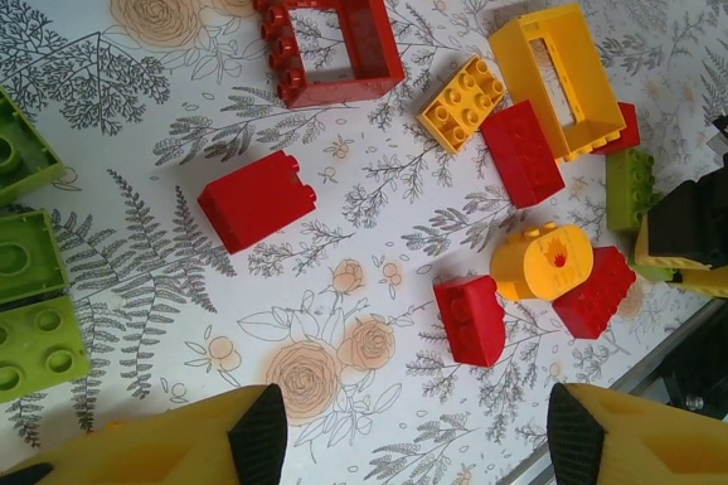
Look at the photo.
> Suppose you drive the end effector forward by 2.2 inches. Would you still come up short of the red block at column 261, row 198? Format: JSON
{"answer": true}
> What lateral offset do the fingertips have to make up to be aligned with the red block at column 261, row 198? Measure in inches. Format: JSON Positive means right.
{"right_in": -2.6}
